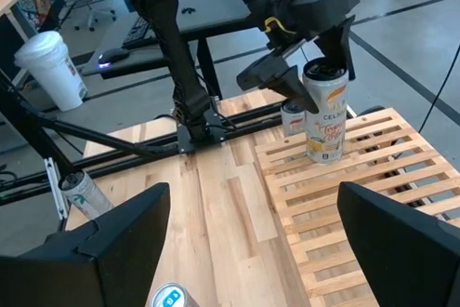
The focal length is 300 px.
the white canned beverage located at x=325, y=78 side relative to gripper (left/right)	right
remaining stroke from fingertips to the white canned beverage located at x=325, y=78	28.0 cm
